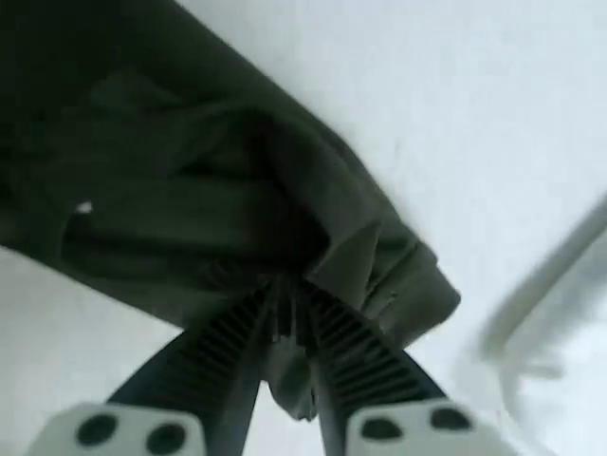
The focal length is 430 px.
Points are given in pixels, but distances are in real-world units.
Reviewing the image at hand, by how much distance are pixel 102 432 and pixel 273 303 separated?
54mm

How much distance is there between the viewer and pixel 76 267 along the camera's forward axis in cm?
16.6

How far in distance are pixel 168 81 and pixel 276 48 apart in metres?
0.040

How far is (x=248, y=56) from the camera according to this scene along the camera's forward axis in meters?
0.157

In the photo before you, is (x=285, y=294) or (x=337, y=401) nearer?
(x=337, y=401)

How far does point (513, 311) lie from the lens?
18.5 centimetres

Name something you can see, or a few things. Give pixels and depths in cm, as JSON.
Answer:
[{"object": "bunched dark shirt", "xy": [190, 180], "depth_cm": 16.0}]

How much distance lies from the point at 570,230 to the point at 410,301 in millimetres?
73

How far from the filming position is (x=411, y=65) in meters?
0.161

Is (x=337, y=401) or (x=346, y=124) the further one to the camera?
(x=346, y=124)

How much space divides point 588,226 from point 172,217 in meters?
0.169

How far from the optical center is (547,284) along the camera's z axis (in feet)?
0.602

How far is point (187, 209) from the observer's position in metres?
0.162

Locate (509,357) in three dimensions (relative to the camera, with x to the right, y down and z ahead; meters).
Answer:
(0.082, 0.054, 0.179)

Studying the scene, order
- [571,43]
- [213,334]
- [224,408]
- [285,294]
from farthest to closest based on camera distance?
[571,43], [285,294], [213,334], [224,408]

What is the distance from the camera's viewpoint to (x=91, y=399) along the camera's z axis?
18.1 centimetres

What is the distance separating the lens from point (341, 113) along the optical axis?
16.3 centimetres

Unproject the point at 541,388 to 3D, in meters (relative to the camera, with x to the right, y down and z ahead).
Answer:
(0.088, 0.062, 0.167)
